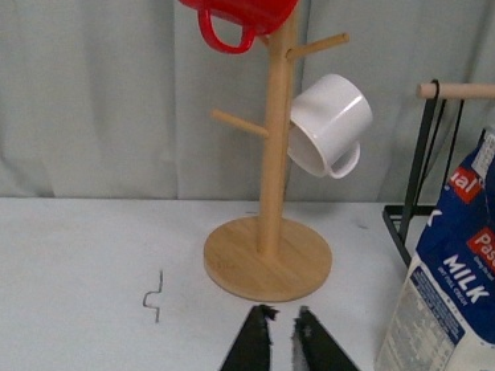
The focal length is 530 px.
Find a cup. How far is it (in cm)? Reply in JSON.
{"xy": [330, 114], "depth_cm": 44.2}
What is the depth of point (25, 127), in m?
0.545
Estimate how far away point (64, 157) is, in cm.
56.4
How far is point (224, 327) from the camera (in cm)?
44.5
